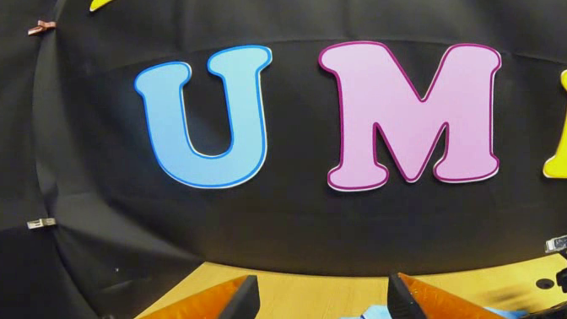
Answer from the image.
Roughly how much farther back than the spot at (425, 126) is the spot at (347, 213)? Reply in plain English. The extra depth of the spot at (347, 213) over the spot at (425, 126) is 0.100 m.
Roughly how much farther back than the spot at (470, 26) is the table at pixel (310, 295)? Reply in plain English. The extra depth of the table at pixel (310, 295) over the spot at (470, 26) is 0.230 m.
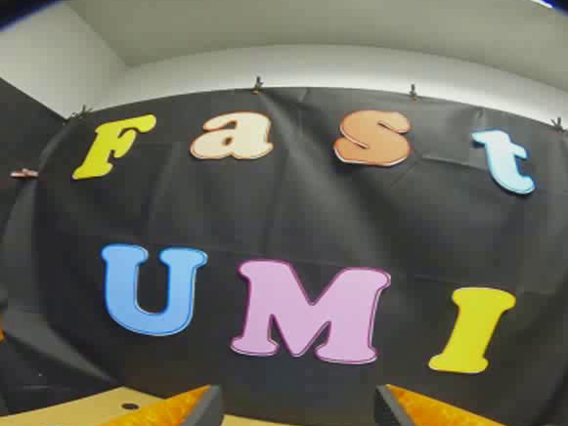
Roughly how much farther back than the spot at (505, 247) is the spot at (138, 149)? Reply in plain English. The extra depth of the spot at (138, 149) over the spot at (505, 247) is 0.159 m.
